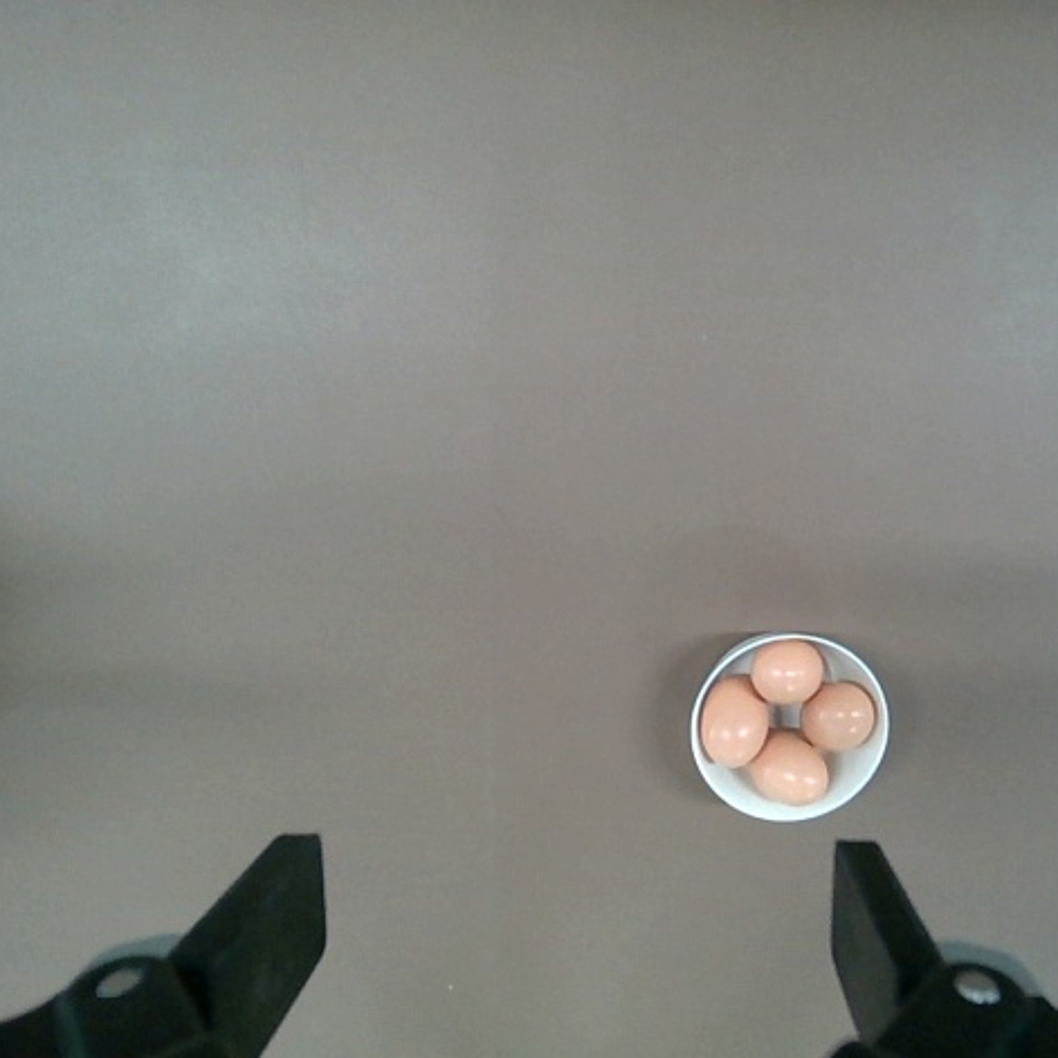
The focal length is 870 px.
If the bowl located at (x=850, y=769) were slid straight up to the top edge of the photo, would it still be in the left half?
No.
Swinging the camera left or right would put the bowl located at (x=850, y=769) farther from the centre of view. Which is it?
Left.
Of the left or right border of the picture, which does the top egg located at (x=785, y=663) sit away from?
Left.
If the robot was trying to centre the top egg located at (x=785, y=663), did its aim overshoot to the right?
No.
